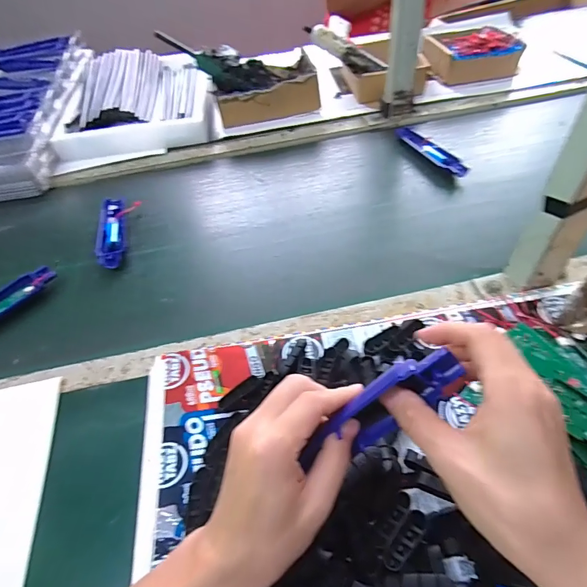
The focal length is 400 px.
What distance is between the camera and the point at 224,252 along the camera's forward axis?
59.1 cm

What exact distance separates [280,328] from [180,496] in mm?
202

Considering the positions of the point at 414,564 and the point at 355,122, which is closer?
the point at 414,564

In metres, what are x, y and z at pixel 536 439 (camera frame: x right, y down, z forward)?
(0.124, 0.074, 0.204)

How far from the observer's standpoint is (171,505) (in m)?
0.35

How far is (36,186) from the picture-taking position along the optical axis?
2.285 feet

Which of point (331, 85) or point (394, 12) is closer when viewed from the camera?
point (394, 12)

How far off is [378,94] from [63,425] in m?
0.77

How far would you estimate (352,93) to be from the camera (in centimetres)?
85.8

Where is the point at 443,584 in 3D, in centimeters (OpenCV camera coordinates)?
(10.5, 20.3, 27.9)

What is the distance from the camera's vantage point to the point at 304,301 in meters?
0.56

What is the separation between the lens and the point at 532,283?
462 millimetres

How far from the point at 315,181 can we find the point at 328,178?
0.02 metres

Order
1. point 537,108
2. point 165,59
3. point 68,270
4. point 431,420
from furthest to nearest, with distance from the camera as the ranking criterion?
point 165,59
point 537,108
point 68,270
point 431,420

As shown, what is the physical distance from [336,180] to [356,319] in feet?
0.97

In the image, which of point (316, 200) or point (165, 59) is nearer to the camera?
point (316, 200)

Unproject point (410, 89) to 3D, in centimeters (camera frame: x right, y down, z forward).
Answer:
(21.7, -37.8, 73.9)

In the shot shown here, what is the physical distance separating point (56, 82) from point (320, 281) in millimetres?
761

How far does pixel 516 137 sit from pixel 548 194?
0.36 m

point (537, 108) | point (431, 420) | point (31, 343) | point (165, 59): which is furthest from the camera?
point (165, 59)

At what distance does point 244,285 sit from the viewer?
1.850 feet

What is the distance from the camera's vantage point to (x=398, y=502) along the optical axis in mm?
325

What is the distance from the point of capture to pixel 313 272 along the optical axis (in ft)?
1.87
